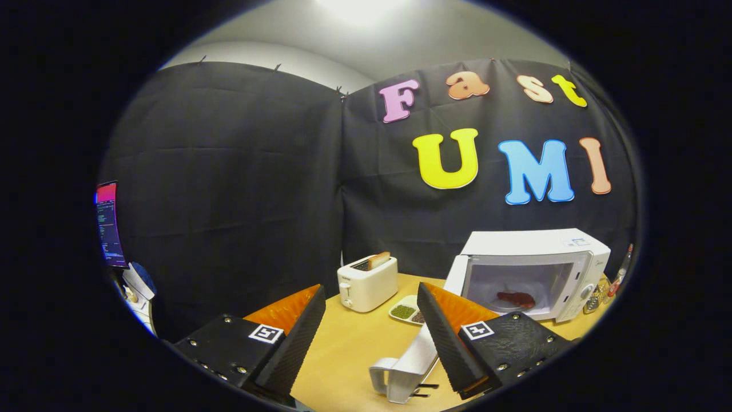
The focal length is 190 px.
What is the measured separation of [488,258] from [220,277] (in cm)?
85.4

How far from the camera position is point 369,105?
0.957 metres

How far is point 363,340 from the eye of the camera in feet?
1.156

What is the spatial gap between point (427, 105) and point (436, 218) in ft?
2.141

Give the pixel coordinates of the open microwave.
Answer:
(534, 272)

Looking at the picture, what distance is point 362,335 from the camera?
375 mm

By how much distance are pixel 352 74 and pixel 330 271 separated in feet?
7.822

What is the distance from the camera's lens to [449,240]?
2.449 feet

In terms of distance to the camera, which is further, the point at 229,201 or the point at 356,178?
the point at 356,178

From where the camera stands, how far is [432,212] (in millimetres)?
788

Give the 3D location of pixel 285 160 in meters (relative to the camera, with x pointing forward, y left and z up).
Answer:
(0.759, 0.387, 0.276)

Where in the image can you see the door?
[456, 276]

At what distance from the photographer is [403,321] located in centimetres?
42.7

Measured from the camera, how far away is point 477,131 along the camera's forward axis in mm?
646

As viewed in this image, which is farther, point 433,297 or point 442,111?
point 442,111

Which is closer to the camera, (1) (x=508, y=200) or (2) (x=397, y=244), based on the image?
(1) (x=508, y=200)

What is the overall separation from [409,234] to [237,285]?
80.5 centimetres

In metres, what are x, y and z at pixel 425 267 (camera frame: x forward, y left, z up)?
(0.803, -0.249, -0.283)

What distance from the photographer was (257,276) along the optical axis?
0.639m
